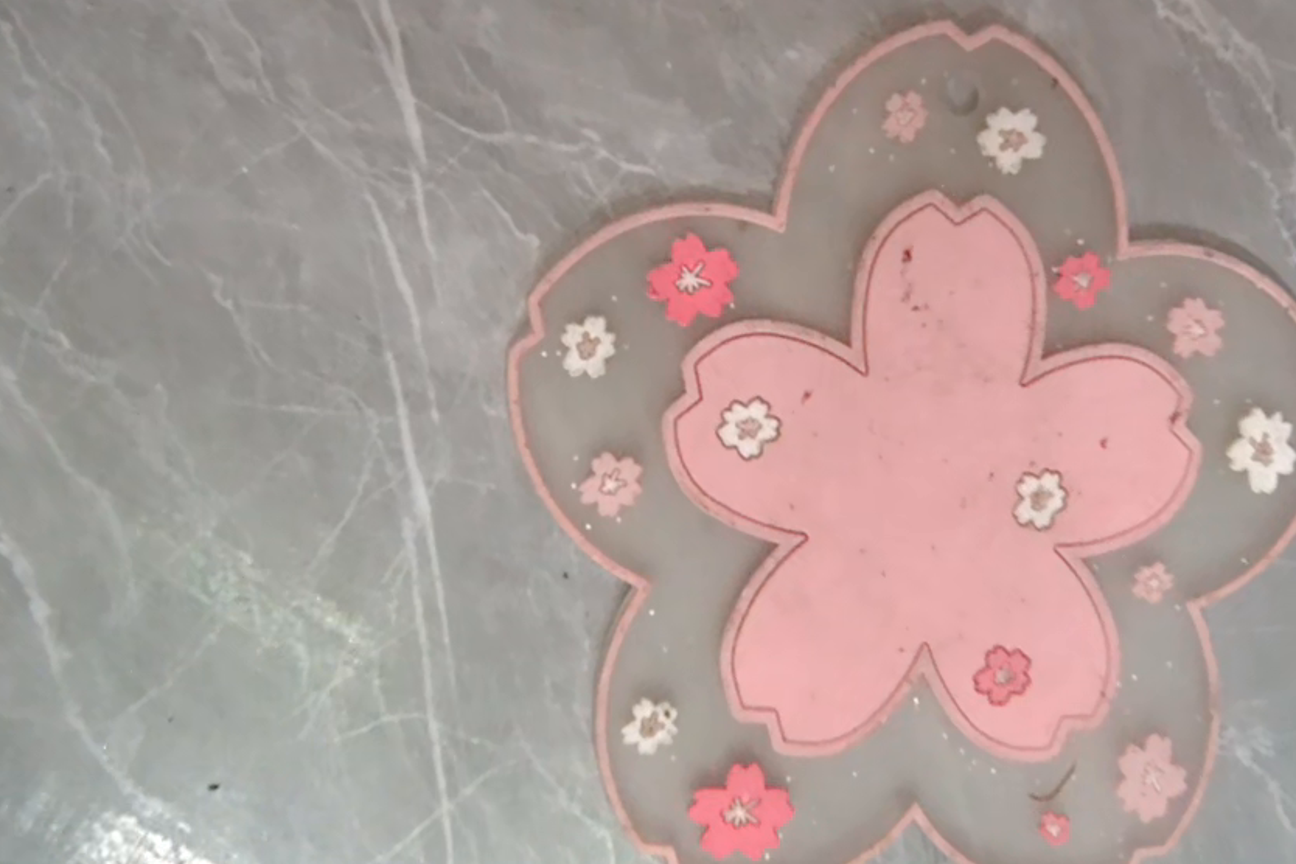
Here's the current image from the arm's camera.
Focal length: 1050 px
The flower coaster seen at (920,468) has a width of 15 centimeters.
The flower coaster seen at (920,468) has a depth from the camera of 19 centimeters.
